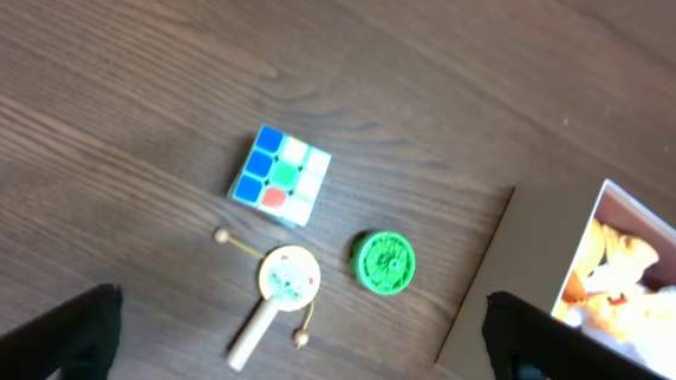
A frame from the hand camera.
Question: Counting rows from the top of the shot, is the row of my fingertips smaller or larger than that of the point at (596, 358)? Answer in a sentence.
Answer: The row number is smaller for the fingertips.

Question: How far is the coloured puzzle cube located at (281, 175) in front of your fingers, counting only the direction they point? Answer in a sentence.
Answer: The remaining forward travel before the fingers are even with the coloured puzzle cube located at (281, 175) is 0.169 metres.

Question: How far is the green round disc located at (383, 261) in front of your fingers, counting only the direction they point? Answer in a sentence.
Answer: The remaining forward travel before the fingers are even with the green round disc located at (383, 261) is 0.181 metres.

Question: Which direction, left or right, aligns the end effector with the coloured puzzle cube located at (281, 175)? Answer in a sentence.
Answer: Relative to the end effector, the coloured puzzle cube located at (281, 175) falls on the left.

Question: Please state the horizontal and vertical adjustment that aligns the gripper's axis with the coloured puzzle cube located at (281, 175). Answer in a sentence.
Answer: Aligning the claw with the coloured puzzle cube located at (281, 175) in gripper coordinates takes 0.017 metres to the left and 0.051 metres down.

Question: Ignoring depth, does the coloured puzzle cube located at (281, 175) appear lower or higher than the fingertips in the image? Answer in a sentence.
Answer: In the image, the coloured puzzle cube located at (281, 175) appears higher than the fingertips.

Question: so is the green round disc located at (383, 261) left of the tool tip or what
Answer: No.

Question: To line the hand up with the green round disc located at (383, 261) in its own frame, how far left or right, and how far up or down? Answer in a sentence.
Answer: In the end effector's frame, pointing the fingers straight at the green round disc located at (383, 261) calls for a shift of 0.064 metres to the right and 0.137 metres down.

